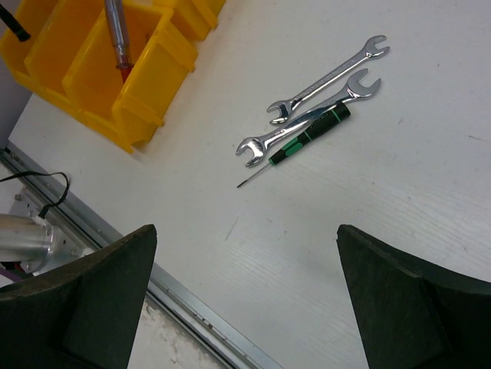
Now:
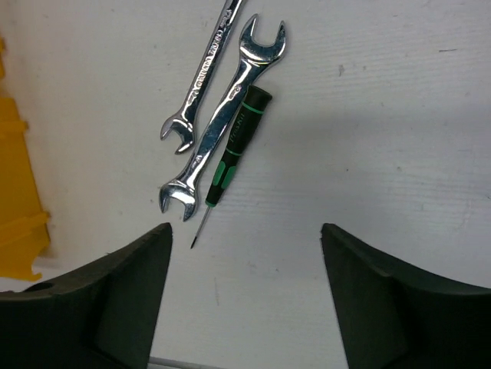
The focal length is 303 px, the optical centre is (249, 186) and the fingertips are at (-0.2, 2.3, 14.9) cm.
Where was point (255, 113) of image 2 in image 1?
[335, 118]
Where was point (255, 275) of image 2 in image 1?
[267, 229]
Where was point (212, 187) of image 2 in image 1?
[280, 150]
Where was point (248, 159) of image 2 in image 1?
[312, 147]
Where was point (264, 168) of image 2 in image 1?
[319, 157]
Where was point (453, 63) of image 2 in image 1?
[475, 147]
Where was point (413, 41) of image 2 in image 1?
[455, 124]
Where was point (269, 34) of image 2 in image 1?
[369, 82]
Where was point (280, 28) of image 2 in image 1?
[376, 81]
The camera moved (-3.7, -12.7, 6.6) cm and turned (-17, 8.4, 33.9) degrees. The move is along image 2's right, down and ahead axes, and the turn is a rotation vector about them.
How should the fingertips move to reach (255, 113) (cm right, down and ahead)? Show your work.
In image 1: (335, 118)
Lens distortion: small
With the camera's turn undone = (335, 118) rotated by (17, -8.4, -33.9) degrees = (213, -8)
Shift in y = -8 − 113 = -121 px
Pixels from centre = -8 − 186 = -194 px
Depth = (focal length × move down − pixels from centre × move ahead) ÷ shift = (303 × (-12.7) − (-194) × 6.6) ÷ (-121) = (-3848.1 − (-1280.4)) ÷ (-121) = -2567.7 ÷ (-121) = 21.2 cm
Right of the camera = (x − centre x) × depth ÷ focal length = (255 − 249) × 21.2 ÷ 303 = 0.4 cm
Down from the camera = (y − centre y) × depth ÷ focal length = (113 − 186) × 21.2 ÷ 303 = -5.1 cm
Offset = (right, down, depth) − fingertips = (0.4, -5.1, 21.2) − (-0.2, 2.3, 14.9) = (0.6, -7.4, 6.3) cm
Between the fingers? no
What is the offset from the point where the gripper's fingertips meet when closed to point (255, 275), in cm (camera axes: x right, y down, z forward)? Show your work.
In image 1: (267, 229)
Lens distortion: small
With the camera's turn undone = (267, 229) rotated by (17, -8.4, -33.9) degrees = (220, 139)
Shift in y = 139 − 275 = -136 px
Pixels from centre = 139 − 186 = -47 px
Depth = (focal length × move down − pixels from centre × move ahead) ÷ shift = (303 × (-12.7) − (-47) × 6.6) ÷ (-136) = (-3848.1 − (-310.2)) ÷ (-136) = -3537.9 ÷ (-136) = 26.0 cm
Right of the camera = (x − centre x) × depth ÷ focal length = (255 − 249) × 26.0 ÷ 303 = 0.5 cm
Down from the camera = (y − centre y) × depth ÷ focal length = (275 − 186) × 26.0 ÷ 303 = 7.6 cm
Offset = (right, down, depth) − fingertips = (0.5, 7.6, 26.0) − (-0.2, 2.3, 14.9) = (0.7, 5.3, 11.1) cm
Between the fingers? no
